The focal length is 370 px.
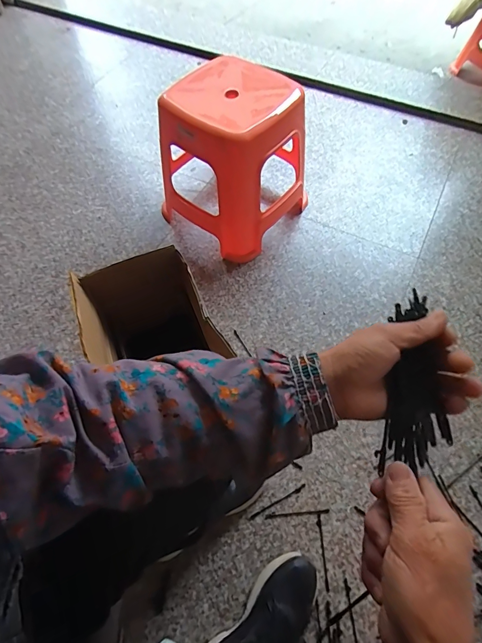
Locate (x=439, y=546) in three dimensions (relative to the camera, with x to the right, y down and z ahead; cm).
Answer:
(12.2, 13.9, 22.8)

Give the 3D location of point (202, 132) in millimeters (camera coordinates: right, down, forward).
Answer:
(-77, -381, 743)

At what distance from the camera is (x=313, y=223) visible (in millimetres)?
1016

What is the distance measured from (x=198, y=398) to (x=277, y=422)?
0.063 metres

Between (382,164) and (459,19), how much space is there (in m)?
0.743

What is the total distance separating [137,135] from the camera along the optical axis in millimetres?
1202

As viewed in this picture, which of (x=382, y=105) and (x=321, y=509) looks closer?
(x=321, y=509)

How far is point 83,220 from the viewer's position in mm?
1024

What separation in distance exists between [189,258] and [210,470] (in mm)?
743

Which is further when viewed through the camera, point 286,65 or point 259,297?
point 286,65

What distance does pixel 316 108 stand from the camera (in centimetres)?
125.4

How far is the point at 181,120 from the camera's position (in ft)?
2.425

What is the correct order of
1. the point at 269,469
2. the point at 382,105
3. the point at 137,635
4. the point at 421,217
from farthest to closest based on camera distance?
the point at 382,105, the point at 421,217, the point at 137,635, the point at 269,469

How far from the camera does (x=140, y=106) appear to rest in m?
1.284

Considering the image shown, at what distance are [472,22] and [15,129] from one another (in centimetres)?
171.4

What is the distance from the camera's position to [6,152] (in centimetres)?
111.4

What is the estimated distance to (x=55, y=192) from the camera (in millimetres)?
1060

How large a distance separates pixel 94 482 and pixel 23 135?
1287mm

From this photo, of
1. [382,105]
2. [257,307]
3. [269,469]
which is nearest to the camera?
[269,469]

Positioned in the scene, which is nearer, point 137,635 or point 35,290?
point 137,635

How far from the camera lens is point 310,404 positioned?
28.1 centimetres

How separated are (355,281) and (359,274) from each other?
26 mm

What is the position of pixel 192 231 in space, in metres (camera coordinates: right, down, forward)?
(-0.131, -0.240, 0.990)
